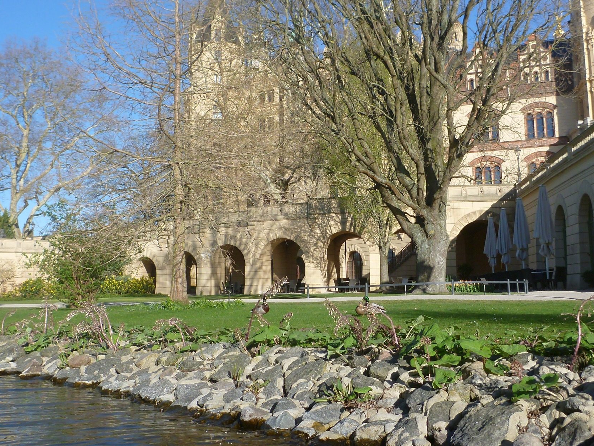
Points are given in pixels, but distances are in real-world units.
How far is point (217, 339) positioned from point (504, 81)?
11.5m

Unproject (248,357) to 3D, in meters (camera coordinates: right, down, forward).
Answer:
(-0.71, 1.99, 10.00)

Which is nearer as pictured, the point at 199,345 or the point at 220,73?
the point at 199,345

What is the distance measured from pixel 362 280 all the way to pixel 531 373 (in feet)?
106

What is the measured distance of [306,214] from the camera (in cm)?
3488

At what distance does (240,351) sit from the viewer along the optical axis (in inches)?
406

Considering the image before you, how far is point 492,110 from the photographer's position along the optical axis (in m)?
18.4

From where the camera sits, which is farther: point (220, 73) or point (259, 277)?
point (259, 277)

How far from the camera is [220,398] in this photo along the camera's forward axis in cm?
887

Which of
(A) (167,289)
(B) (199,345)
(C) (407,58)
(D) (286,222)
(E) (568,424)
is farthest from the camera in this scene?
(A) (167,289)

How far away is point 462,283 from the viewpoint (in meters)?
20.6

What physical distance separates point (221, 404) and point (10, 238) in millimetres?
40460

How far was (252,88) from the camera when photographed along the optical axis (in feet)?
98.5

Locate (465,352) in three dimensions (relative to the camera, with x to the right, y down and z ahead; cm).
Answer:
(192, 147, 758)

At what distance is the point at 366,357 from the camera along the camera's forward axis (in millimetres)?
8547

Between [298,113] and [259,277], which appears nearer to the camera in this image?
[298,113]

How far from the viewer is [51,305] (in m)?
15.3

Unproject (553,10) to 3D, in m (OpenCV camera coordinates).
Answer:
(6.95, -5.77, 17.67)

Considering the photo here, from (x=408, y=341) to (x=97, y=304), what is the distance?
754 cm

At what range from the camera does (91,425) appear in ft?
26.9

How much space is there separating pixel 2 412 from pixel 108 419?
1640 mm

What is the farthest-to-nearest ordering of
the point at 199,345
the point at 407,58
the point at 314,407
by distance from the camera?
the point at 407,58
the point at 199,345
the point at 314,407

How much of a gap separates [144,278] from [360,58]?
26317mm
